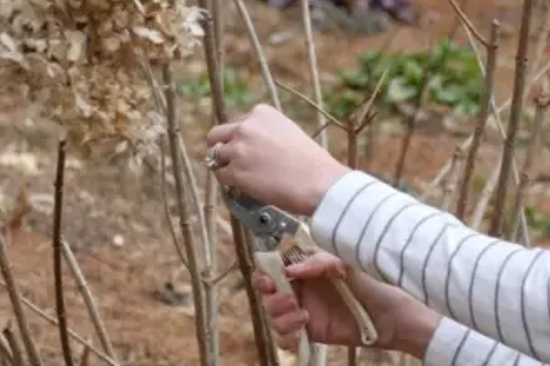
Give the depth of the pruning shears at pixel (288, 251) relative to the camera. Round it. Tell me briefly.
1.9 metres.

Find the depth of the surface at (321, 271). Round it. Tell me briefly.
Depth: 1.9 metres.

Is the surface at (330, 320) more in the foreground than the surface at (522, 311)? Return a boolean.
false

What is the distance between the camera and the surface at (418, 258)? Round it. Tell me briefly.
About 1.7 metres from the camera.

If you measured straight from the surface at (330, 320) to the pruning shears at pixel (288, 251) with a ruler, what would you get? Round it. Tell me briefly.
Roughly 0.1 metres.

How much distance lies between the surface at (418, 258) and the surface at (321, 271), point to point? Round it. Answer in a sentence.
That's roughly 0.2 metres.

